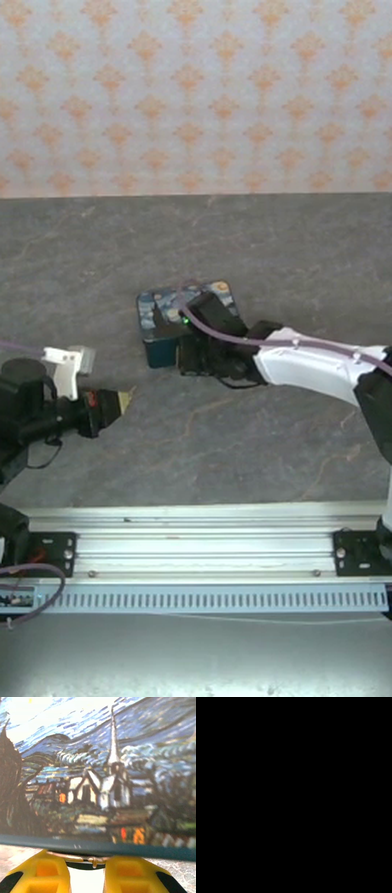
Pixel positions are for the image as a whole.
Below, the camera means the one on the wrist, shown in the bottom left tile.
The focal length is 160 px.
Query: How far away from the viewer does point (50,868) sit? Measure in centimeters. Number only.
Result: 7
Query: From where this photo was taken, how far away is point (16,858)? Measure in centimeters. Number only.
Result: 18
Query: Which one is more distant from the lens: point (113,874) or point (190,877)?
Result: point (190,877)
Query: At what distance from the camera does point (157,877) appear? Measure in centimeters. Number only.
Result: 6
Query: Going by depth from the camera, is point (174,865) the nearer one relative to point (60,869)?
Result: No.
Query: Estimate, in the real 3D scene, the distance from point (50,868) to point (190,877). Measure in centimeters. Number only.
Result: 11
